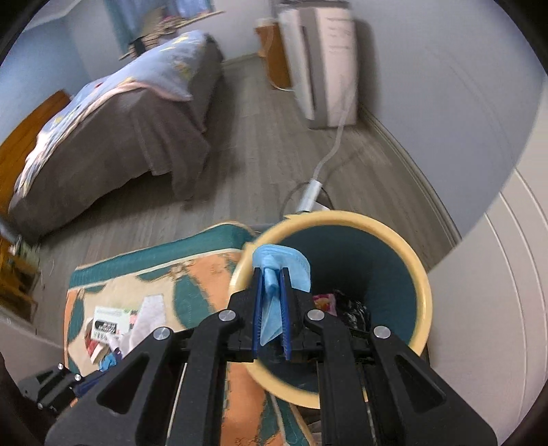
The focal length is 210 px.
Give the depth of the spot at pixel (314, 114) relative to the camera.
About 82 cm
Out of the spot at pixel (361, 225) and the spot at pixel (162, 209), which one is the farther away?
The spot at pixel (162, 209)
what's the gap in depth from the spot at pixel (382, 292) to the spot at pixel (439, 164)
About 12 cm
